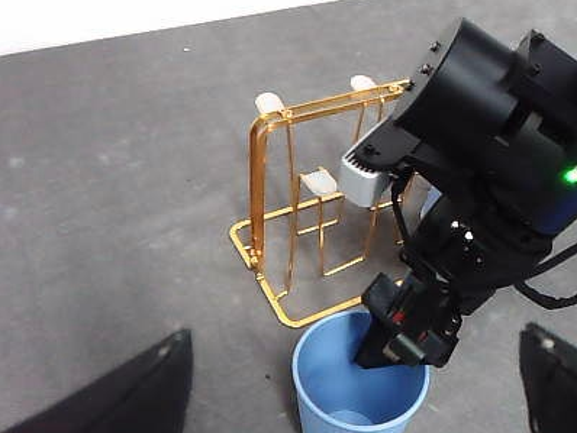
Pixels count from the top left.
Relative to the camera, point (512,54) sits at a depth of 30.1 cm.
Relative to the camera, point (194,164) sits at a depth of 68.7 cm.
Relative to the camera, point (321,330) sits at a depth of 42.1 cm.
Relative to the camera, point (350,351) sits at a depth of 44.3 cm.
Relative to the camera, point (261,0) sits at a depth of 89.4 cm.
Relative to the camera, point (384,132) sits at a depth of 34.2 cm.
